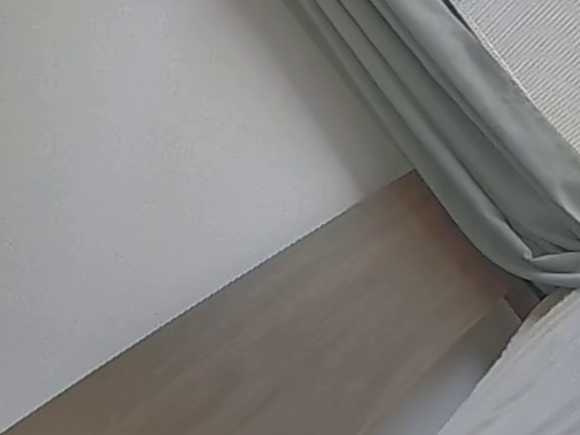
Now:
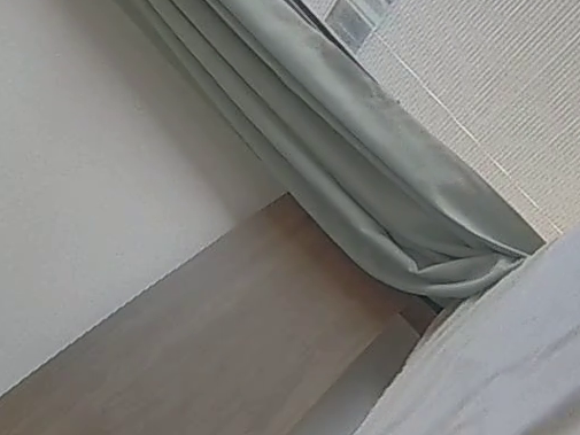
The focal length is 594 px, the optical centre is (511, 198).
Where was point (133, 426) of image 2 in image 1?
[265, 375]
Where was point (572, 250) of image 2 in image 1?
out of view
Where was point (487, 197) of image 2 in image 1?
out of view
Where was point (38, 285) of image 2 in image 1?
[180, 235]
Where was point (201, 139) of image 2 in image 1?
[334, 110]
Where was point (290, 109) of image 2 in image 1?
[428, 94]
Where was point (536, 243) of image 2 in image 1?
out of view
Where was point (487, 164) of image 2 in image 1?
out of view
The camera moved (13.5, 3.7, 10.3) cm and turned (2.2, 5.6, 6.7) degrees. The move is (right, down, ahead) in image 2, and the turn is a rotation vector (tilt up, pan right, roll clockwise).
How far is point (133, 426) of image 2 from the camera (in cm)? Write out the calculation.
Same point in image 1: (265, 375)
Lens distortion: too large to triangulate
Depth by eye ≈ 88.8 cm
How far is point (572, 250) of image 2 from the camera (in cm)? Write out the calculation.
Same point in image 1: out of view, so can't triangulate
Depth by eye ≈ 101.1 cm
